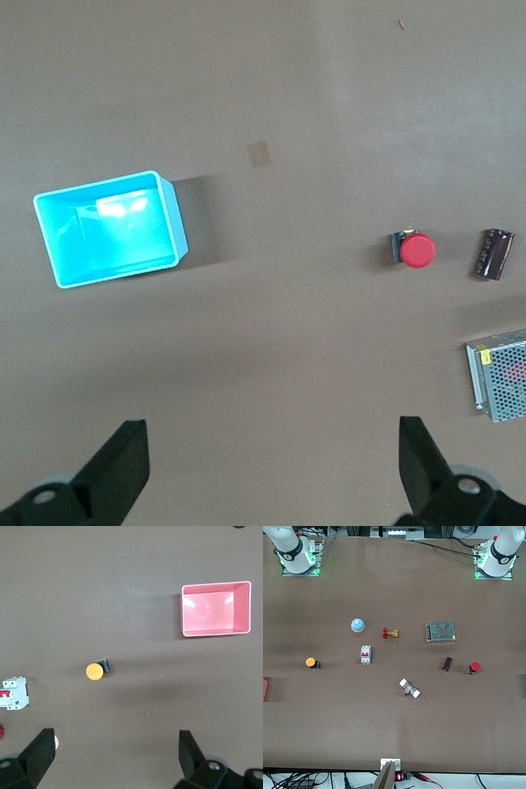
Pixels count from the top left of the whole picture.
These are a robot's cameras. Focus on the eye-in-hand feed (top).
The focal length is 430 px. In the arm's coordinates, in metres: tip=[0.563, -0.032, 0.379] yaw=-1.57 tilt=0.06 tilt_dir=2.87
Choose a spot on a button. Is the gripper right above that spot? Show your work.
Button: at (417, 250)
Spot straight below the gripper: (300, 271)
Gap right in the picture ≈ 0.133 m
Gap up in the picture ≈ 0.033 m
Picture right, in the arm's axes = (cos(yaw), sin(yaw)) = (cos(-1.57), sin(-1.57)) = (0.001, -1.000)
Picture up, in the arm's axes = (-sin(yaw), cos(yaw)) = (1.000, 0.001)
Move = gap right × picture right + gap up × picture up = 0.133 × (0.001, -1.000) + 0.033 × (1.000, 0.001) = (0.033, -0.133) m
Goal = tip + move = (0.563, -0.032) + (0.033, -0.133) = (0.596, -0.165) m
Distance to move = √(0.033² + (-0.133)²) = 0.137 m
Lined up (within 0.02 m)? 0.137 ≥ 0.02, so no
